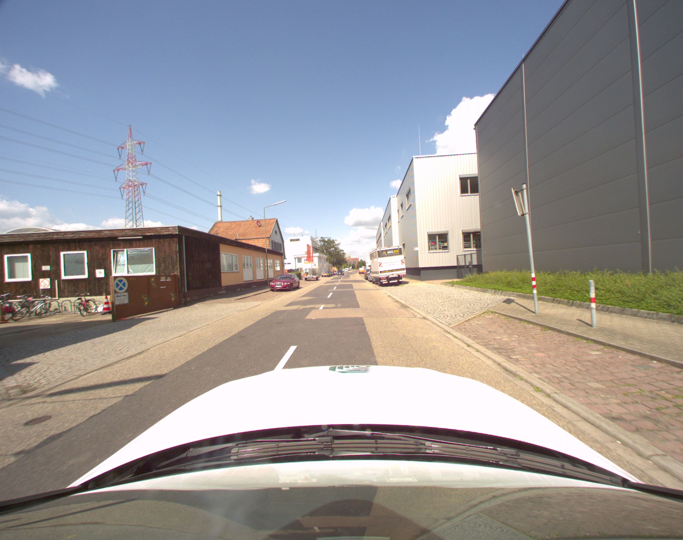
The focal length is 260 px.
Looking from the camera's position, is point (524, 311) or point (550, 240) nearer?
point (524, 311)

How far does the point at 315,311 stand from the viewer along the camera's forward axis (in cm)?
961

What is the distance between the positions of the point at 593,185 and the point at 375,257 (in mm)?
14648

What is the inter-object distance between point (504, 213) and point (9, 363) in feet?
62.6

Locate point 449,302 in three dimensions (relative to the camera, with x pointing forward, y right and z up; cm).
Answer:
(1015, 411, -133)

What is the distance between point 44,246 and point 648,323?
23.3m

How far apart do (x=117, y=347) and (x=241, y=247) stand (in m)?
16.1

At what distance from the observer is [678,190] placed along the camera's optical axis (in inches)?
259

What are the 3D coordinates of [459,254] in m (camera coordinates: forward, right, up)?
(22.55, 9.98, 1.19)

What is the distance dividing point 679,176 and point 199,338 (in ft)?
42.3

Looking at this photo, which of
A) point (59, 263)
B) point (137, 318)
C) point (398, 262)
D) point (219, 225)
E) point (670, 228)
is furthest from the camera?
point (219, 225)

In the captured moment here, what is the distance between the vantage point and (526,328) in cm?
584

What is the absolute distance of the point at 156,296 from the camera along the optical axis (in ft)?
38.7

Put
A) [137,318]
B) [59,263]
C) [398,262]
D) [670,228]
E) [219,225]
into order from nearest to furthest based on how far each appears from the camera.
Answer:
[670,228] < [137,318] < [59,263] < [398,262] < [219,225]

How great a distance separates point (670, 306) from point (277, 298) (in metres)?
15.1

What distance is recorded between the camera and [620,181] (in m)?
8.00

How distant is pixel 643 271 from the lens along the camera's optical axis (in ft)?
24.3

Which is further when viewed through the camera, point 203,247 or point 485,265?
point 485,265

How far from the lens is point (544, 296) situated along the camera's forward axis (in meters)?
8.31

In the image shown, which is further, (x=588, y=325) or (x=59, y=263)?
(x=59, y=263)

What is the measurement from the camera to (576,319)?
19.1ft

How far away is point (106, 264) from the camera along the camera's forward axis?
13.3m

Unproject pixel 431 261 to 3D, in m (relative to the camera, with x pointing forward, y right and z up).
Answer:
(22.75, 7.56, 0.65)
